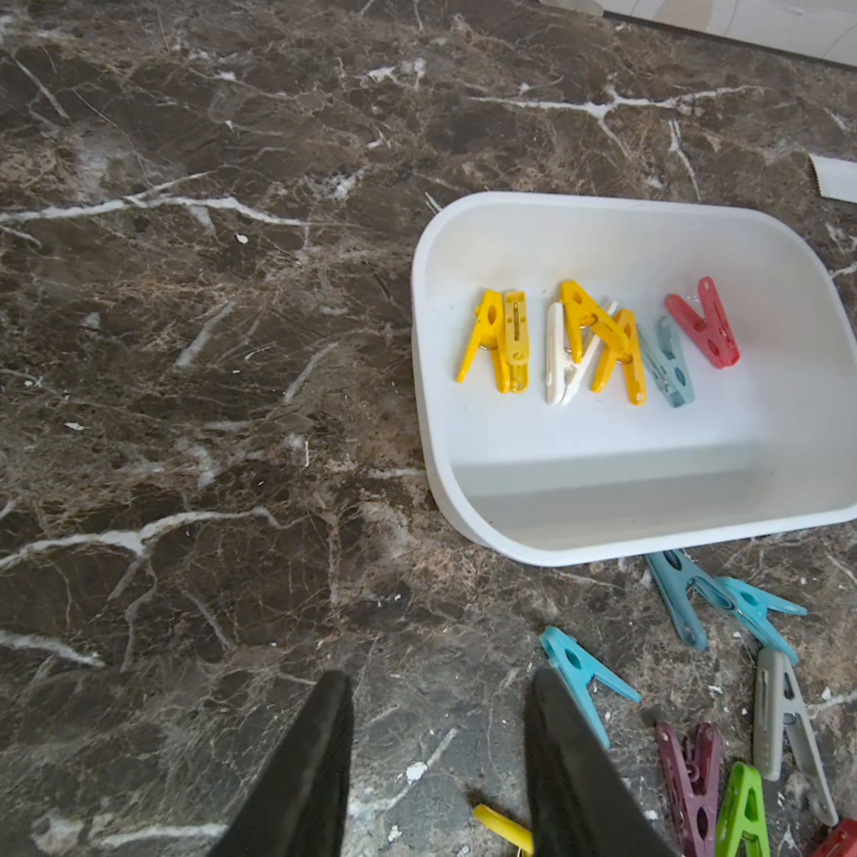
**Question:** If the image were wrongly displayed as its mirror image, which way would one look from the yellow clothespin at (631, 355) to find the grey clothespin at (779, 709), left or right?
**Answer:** left

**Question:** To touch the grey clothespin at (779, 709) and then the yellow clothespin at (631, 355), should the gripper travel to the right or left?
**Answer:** left

